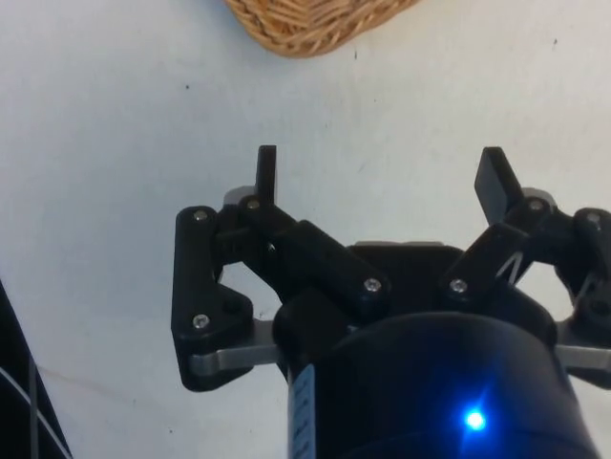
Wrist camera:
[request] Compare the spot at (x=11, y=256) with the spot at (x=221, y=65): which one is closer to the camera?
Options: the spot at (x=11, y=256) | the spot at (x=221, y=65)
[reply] the spot at (x=221, y=65)
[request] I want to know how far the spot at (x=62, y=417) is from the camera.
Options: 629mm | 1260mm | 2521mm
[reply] 629mm
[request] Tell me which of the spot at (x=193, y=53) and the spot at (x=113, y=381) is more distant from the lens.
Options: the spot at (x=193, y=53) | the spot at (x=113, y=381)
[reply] the spot at (x=113, y=381)
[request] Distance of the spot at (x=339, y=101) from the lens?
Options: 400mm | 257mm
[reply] 400mm
